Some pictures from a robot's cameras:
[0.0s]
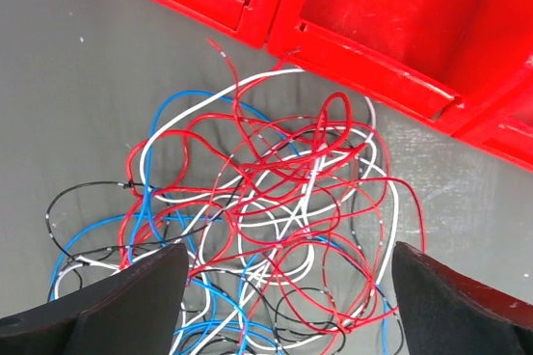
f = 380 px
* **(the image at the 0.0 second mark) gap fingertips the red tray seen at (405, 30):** 17 centimetres.
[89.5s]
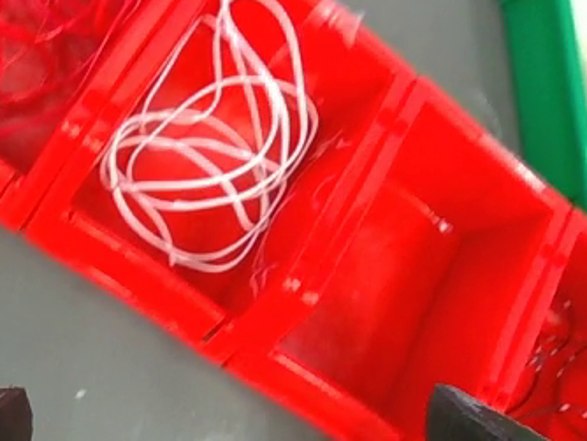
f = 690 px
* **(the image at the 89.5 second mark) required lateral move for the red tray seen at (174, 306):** Left.
